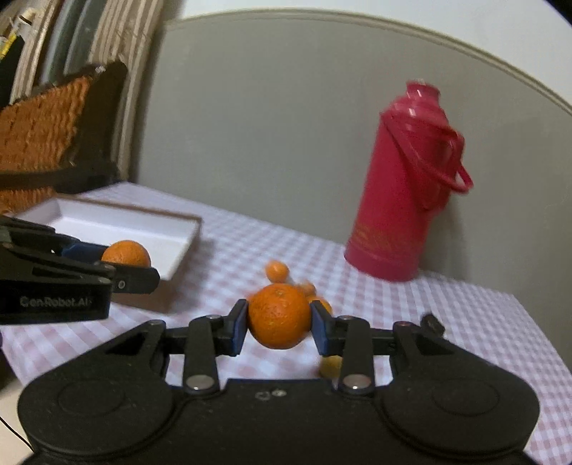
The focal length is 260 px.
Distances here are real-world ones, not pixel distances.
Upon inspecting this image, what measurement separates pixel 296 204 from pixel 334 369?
466 millimetres

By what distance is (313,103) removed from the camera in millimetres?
552

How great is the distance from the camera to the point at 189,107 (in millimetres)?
653

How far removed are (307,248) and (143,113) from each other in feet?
2.242

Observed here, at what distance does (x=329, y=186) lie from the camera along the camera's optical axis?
59.3cm

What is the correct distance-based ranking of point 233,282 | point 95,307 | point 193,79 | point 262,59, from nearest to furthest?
point 95,307
point 233,282
point 262,59
point 193,79

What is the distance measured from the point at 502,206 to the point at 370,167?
1.174 feet

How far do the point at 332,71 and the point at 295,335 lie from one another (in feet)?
1.960

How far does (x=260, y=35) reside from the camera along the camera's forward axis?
1.760 ft

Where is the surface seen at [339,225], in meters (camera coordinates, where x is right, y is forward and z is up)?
(0.139, 0.608, 0.040)

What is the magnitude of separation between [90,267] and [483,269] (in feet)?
2.336

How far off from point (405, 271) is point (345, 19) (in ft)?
1.941

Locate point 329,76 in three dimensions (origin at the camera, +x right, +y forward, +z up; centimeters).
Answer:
(11.4, 52.1, 38.0)

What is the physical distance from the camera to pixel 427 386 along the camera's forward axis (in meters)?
0.050

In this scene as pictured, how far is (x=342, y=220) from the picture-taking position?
603 millimetres

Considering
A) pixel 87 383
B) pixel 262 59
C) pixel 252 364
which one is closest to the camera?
pixel 87 383

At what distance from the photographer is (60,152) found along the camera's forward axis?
22.32 inches

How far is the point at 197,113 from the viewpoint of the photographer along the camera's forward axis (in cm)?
65.0

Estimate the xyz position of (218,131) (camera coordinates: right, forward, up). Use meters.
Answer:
(-0.160, 0.646, 0.289)

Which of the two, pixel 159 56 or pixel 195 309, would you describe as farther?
pixel 159 56

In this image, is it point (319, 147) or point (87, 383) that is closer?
point (87, 383)

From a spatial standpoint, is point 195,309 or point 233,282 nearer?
point 195,309

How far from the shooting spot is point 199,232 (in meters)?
0.404
